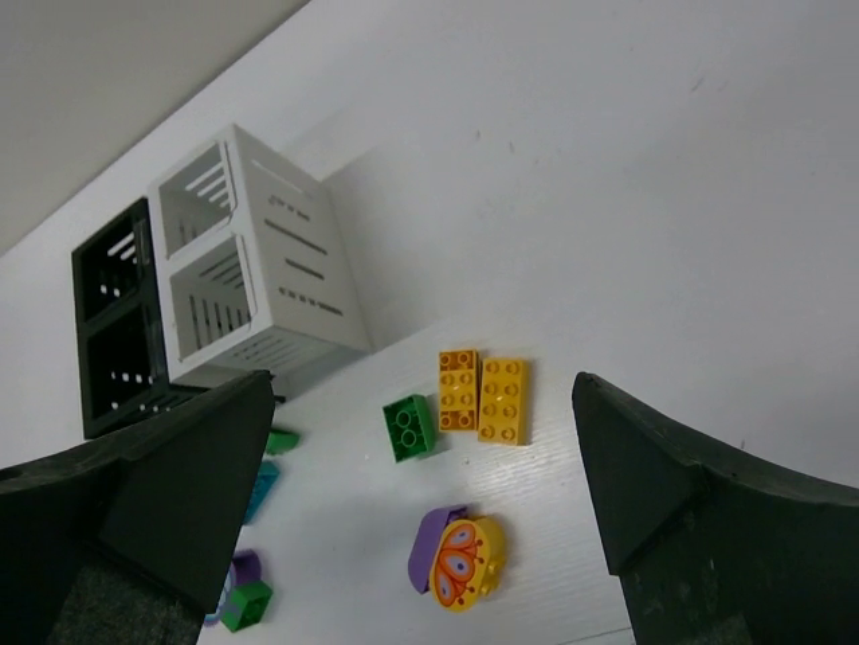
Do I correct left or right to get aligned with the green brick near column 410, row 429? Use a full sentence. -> From the hand's current position, the green brick near column 410, row 429 is to the left.
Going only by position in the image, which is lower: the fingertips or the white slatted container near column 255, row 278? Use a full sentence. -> In the image, the fingertips appear lower than the white slatted container near column 255, row 278.
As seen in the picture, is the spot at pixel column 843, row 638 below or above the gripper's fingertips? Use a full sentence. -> In the picture, the spot at pixel column 843, row 638 is below the gripper's fingertips.
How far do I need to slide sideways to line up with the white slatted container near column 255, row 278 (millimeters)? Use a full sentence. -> Seen from the wrist camera, the white slatted container near column 255, row 278 is offset from the fingertips by 129 millimeters left.
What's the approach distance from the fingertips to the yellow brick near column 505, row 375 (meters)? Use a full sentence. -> Projected onto the approach axis, the distance from the fingertips to the yellow brick near column 505, row 375 comes to 0.141 meters.
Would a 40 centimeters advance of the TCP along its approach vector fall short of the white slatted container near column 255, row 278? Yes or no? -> No
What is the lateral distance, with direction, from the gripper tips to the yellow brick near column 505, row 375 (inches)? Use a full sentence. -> The side offset from the fingertips to the yellow brick near column 505, row 375 works out to 2.1 inches right.
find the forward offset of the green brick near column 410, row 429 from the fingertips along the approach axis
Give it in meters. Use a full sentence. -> The axial distance from the jaws to the green brick near column 410, row 429 is 0.122 meters.
